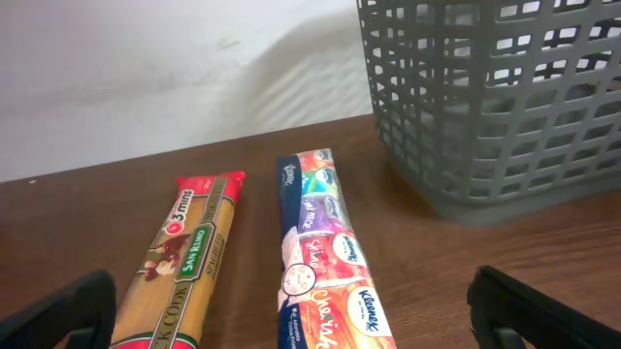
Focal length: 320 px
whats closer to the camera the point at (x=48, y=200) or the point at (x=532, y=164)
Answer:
the point at (x=532, y=164)
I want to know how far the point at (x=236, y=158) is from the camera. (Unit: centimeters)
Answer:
approx. 55 centimeters
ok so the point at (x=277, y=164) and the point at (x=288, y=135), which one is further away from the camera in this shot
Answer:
the point at (x=288, y=135)
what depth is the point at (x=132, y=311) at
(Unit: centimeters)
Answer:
approx. 27 centimeters
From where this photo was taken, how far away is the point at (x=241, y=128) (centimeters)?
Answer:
approx. 60 centimeters
